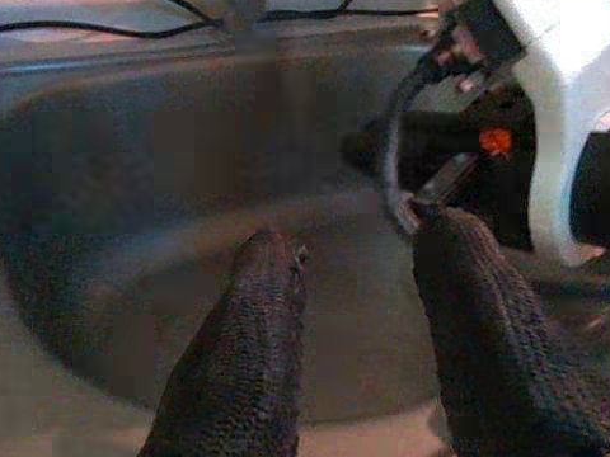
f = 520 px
Seen from the camera, point x=553, y=260 lies further off than point x=224, y=455 by about 120 millimetres.
Point x=150, y=50 lies at roughly 422 millimetres from the camera.
The distance between the lens and point x=148, y=179 is 430 millimetres.
The straight-line distance between point x=150, y=50 and point x=148, y=179 is 107 millimetres.
For point x=128, y=20 versus point x=46, y=359, the deeper object is point x=128, y=20.
In camera coordinates, point x=609, y=198 has a depth of 159 millimetres.
